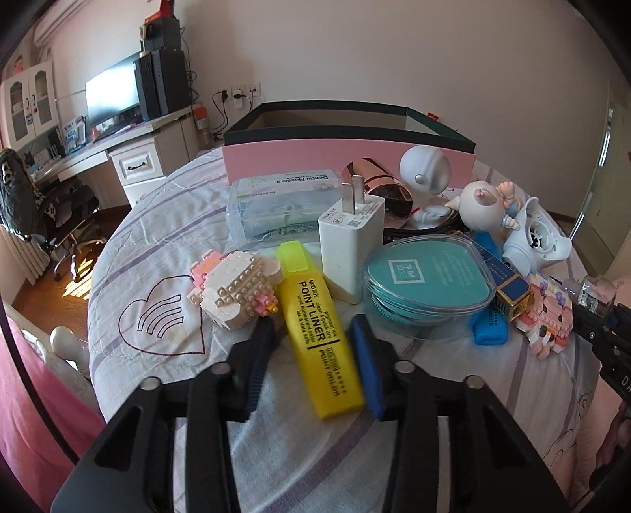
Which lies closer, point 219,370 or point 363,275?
point 219,370

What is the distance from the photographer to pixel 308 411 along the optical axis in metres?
0.088

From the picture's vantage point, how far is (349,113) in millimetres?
390

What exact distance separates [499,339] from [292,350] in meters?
0.115

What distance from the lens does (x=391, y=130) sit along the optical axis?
0.210m

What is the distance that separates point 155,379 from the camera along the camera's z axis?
62 mm

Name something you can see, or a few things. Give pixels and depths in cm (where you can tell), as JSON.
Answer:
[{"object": "black computer tower", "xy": [165, 85], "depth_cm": 79.2}, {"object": "dark monitor", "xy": [112, 96]}]

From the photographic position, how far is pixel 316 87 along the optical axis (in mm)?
1121

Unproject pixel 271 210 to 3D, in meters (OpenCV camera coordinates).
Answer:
(-0.027, -0.035, 0.169)

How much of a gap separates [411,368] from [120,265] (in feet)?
0.693

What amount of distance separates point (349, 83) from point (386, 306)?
143.3 centimetres

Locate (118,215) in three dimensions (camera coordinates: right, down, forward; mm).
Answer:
(-1657, -381, 1600)

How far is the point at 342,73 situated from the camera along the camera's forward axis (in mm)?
1060

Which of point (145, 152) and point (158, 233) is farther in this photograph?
point (145, 152)

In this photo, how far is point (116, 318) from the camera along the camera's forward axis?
121 millimetres

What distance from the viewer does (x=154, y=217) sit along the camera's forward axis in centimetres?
20.2

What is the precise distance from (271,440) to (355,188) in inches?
4.78

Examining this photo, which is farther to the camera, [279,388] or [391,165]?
[391,165]
